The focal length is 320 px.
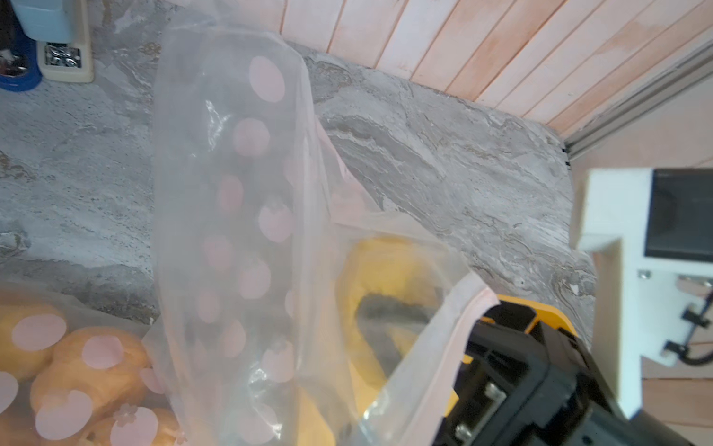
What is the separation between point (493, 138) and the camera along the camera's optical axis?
0.56 meters

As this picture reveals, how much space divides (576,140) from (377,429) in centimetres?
76.8

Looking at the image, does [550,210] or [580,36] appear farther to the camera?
[550,210]

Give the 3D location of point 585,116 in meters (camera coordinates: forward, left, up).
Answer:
(0.635, -0.444, 0.190)

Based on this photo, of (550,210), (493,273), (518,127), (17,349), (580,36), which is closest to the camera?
(17,349)

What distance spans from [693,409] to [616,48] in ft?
1.75

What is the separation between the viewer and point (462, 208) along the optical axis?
1.545 ft

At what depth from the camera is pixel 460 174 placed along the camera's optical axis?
0.49m

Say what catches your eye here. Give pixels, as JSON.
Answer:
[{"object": "raised zipper bag", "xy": [231, 209]}]

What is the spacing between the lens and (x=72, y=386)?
0.19 metres

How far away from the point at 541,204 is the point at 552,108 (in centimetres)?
18.3

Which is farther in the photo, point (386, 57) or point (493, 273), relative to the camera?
point (386, 57)

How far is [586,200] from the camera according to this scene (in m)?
0.12

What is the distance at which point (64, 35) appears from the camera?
0.948 feet

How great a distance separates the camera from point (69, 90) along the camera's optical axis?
31.9cm

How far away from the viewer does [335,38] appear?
1.507 ft

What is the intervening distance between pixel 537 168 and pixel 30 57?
682 millimetres

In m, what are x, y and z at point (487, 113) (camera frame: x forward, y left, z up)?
(0.575, -0.230, 0.177)
